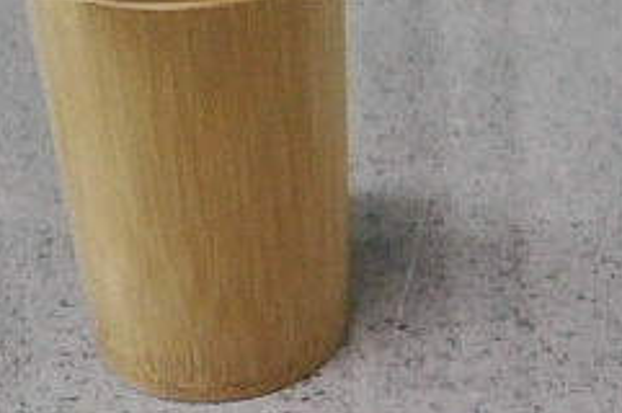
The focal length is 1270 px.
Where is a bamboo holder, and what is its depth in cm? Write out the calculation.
Pixel: (197, 179)
Endpoints: (57, 151), (346, 139)
Apparent span = sqrt((346 - 57)^2 + (151 - 139)^2) = 289 px
Physical span ≈ 7.7 cm
Depth = focal length * physical span / apparent span = 1270 * 7.7 / 289 = 33.8 cm
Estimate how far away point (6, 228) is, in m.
0.444
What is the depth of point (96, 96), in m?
0.318
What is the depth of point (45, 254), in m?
0.433
